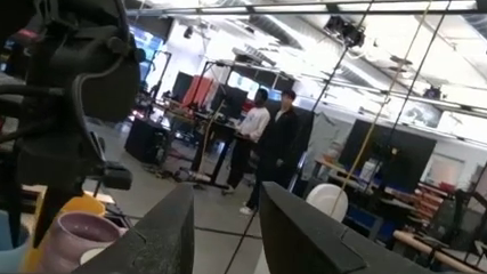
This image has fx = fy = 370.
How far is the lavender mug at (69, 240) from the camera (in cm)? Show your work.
True size ≈ 8.6 cm
Opposite edges: (40, 261), (102, 218)
Size in the image = √((102 - 40)² + (261 - 218)²) = 75 px
Distance = focal length × true size / size in the image = 370 × 8.6 / 75 = 42.4 cm
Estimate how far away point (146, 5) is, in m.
5.52
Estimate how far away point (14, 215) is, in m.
0.37
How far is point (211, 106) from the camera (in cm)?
507.8
